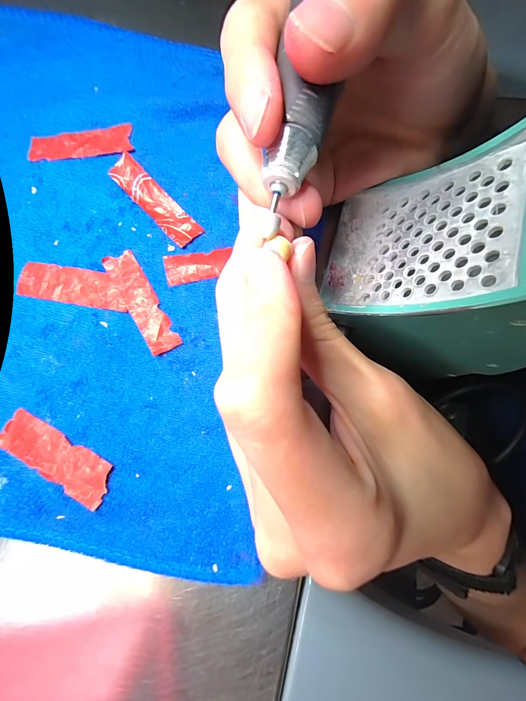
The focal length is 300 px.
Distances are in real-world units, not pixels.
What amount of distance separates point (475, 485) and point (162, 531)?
0.424 ft

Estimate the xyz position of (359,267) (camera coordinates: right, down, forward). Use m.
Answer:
(0.050, -0.043, 0.155)

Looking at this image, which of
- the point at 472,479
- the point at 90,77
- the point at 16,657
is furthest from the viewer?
the point at 90,77

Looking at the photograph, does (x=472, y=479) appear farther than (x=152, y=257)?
No

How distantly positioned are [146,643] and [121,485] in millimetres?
68

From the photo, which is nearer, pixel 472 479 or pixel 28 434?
pixel 472 479

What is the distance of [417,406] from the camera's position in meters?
0.101

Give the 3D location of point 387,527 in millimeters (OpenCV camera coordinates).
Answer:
(30, 42, 72)

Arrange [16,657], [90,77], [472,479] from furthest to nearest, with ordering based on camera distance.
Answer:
[90,77]
[16,657]
[472,479]

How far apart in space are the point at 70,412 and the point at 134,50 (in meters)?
0.221

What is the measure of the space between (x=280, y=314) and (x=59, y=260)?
0.480 ft

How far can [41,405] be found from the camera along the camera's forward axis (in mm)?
146

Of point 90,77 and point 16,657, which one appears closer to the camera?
point 16,657

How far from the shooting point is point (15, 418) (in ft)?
0.469

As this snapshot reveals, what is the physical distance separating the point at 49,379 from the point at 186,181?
5.06 inches

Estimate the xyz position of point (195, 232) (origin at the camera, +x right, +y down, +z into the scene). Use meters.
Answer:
(-0.036, -0.064, 0.162)

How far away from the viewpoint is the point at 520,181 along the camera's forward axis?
11.2cm

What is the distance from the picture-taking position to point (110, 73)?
7.18 inches

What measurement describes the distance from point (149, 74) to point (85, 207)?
9.6 cm

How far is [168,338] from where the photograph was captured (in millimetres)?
152

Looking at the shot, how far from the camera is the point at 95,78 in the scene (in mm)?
182

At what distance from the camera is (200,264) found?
15.9 centimetres

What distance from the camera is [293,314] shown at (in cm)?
7.6
